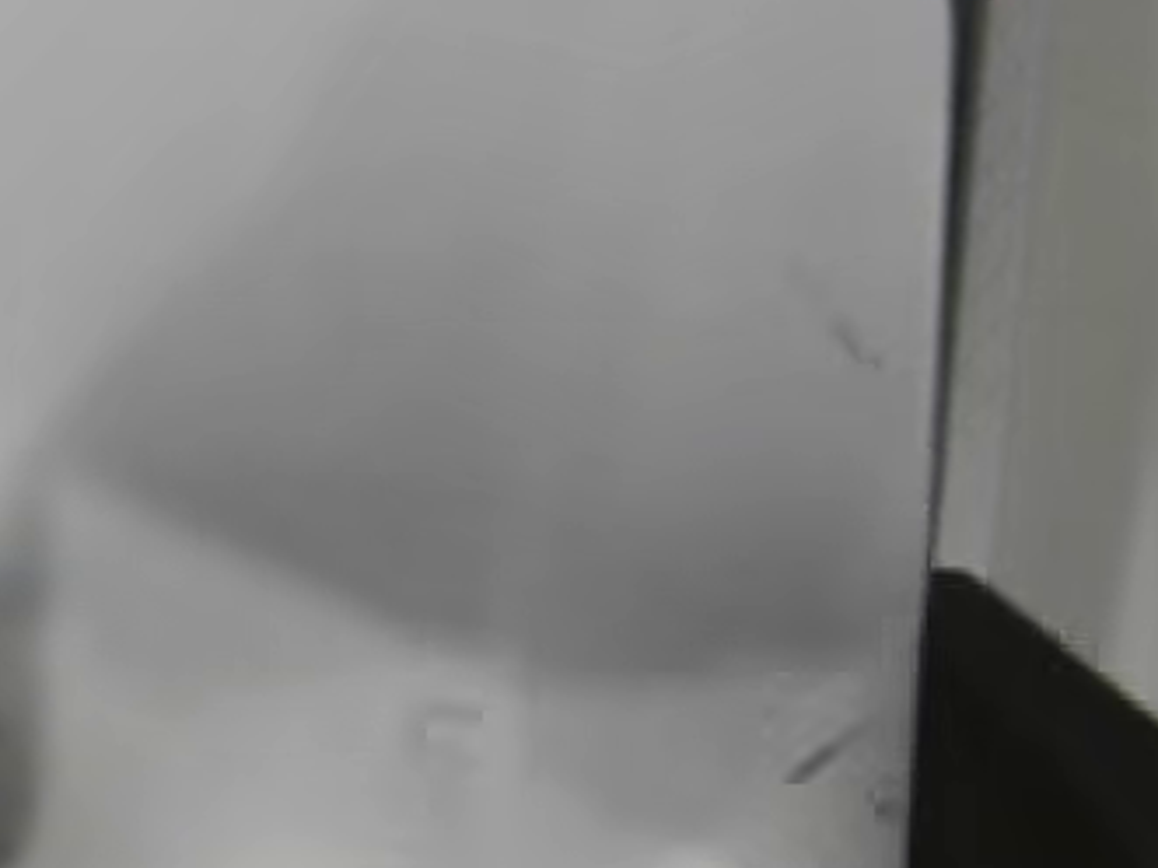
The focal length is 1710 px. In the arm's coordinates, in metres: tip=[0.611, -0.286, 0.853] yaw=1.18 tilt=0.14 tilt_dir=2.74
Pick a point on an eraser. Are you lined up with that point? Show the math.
Eraser: at (432, 498)
Where the gripper would land: (418, 688)
Offset right in the picture ≈ 0.001 m
Offset up in the picture ≈ 0.020 m
Picture right, in the arm's axes = (cos(yaw), sin(yaw)) = (cos(1.18), sin(1.18)) = (0.381, 0.925)
Picture up, in the arm's axes = (-sin(yaw), cos(yaw)) = (-0.925, 0.381)
Move = offset right × picture right + offset up × picture up = 0.001 × (0.381, 0.925) + 0.020 × (-0.925, 0.381) = (-0.018, 0.009) m
Goal = tip + move = (0.611, -0.286) + (-0.018, 0.009) = (0.593, -0.277) m
Distance to move = √((-0.018)² + 0.009²) = 0.02012 m
Lined up (within 0.02 m)? 0.02012 ≥ 0.02, so no
